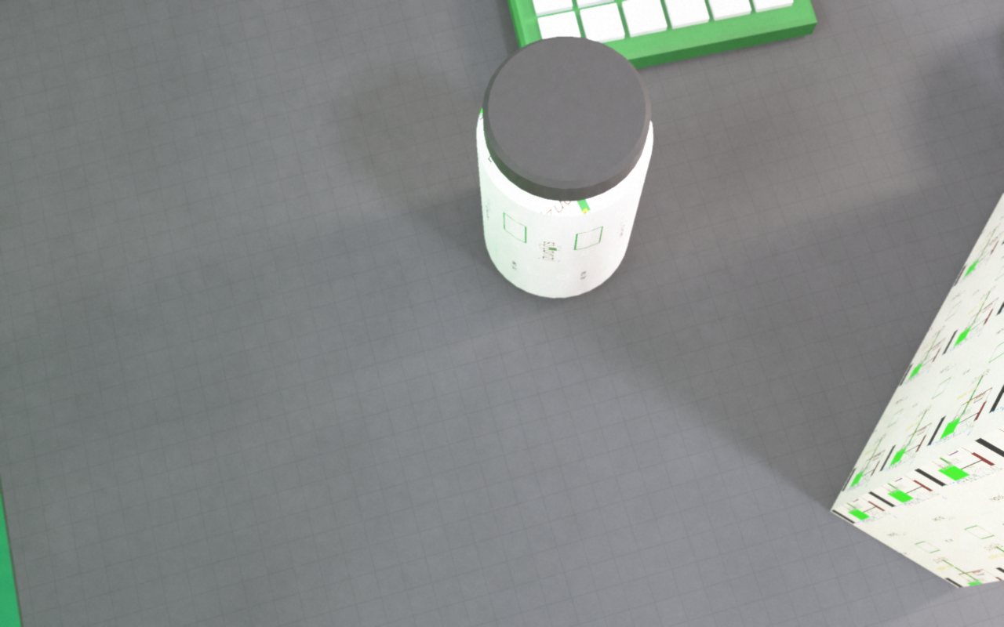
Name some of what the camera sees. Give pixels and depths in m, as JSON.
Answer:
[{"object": "jar", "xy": [562, 163], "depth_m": 0.379}]

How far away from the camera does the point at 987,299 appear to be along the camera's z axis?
405 mm

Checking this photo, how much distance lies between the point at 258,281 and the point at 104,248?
6.9 centimetres

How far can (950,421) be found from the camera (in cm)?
35.5

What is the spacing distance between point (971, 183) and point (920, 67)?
0.058 meters

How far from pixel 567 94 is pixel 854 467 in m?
0.197

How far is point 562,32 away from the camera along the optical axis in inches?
19.95

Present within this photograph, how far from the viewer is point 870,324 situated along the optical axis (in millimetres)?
484

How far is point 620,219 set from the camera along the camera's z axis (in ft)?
1.379

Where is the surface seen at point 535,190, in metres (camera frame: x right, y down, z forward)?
(0.011, -0.041, 0.385)

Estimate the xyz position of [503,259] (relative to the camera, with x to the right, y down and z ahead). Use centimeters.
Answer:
(0.1, -2.2, 46.6)

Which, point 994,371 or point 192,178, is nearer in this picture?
point 994,371

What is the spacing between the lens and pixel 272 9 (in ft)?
1.743

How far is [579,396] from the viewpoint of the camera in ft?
1.565

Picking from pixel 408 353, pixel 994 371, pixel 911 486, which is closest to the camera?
pixel 994 371

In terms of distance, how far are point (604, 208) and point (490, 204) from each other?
0.159 ft

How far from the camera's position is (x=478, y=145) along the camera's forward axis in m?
0.403
